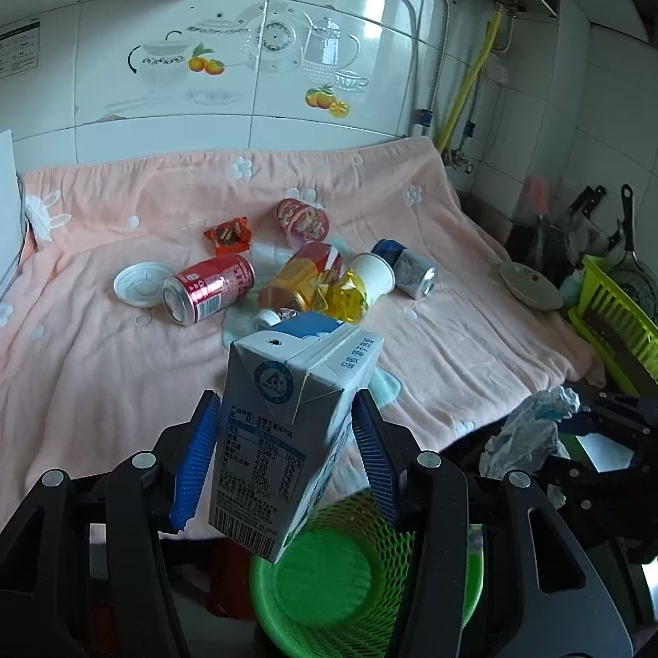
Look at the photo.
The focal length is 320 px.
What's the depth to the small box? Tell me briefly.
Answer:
Maybe 0.099 metres.
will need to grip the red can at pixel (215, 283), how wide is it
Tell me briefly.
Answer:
Around 0.063 metres, I'd say.
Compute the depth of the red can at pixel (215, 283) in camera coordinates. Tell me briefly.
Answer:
Approximately 0.373 metres.
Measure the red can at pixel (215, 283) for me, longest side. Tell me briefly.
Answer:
It's 0.120 metres long.
